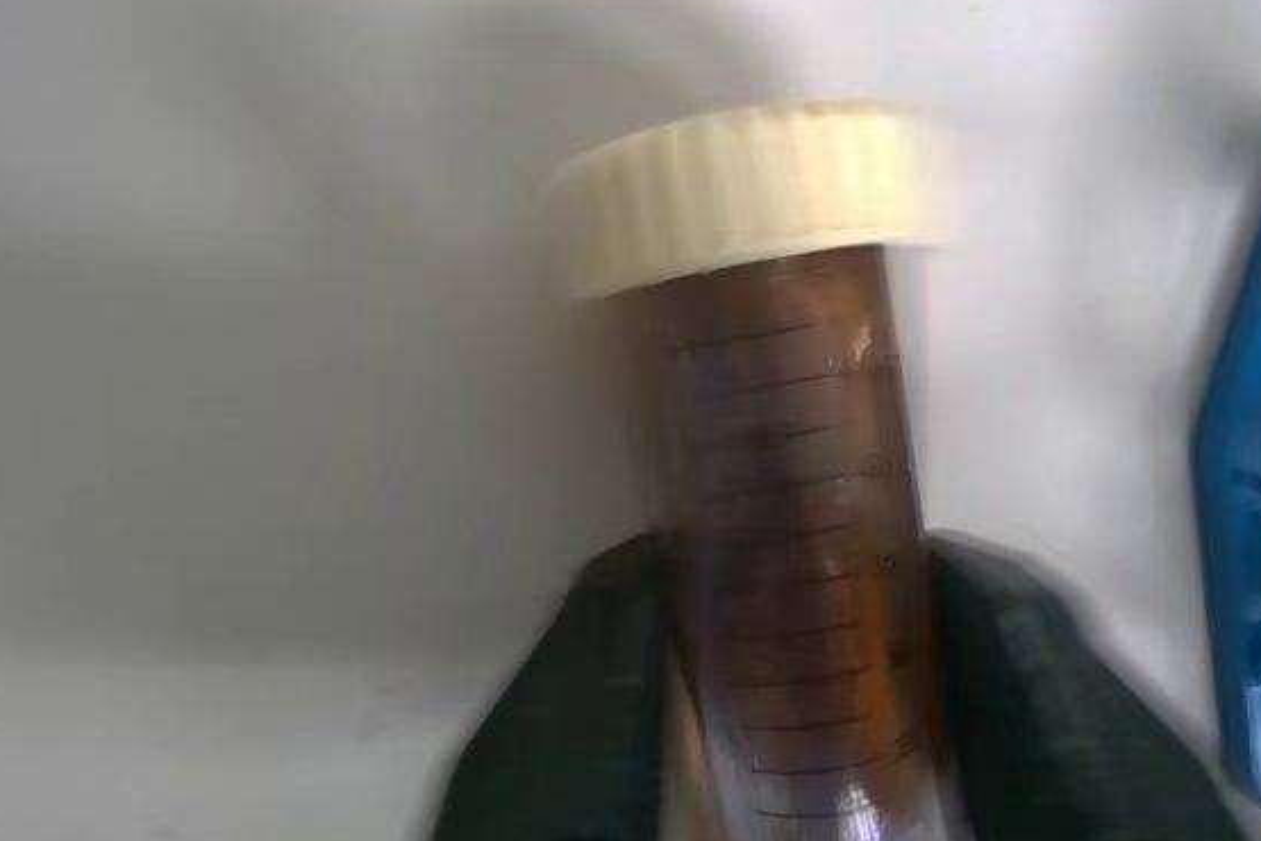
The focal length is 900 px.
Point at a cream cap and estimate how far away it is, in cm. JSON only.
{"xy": [748, 192], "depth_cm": 7.4}
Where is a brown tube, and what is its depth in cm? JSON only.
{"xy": [794, 685], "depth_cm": 8.4}
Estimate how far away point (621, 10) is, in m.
0.092
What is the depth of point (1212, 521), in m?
0.126
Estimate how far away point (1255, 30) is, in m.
0.117
